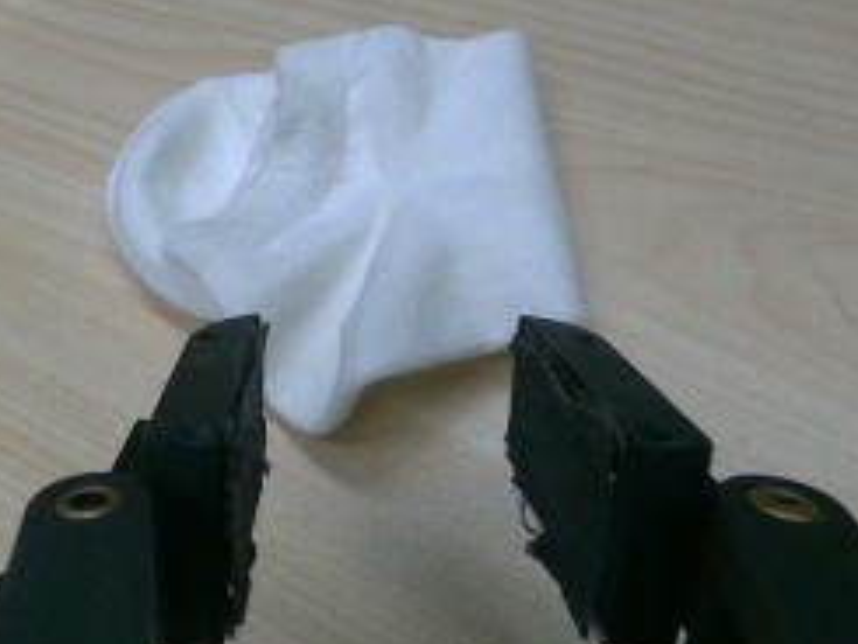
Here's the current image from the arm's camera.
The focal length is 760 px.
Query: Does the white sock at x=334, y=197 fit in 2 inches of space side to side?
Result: no
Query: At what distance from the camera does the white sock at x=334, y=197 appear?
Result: 6.2 inches
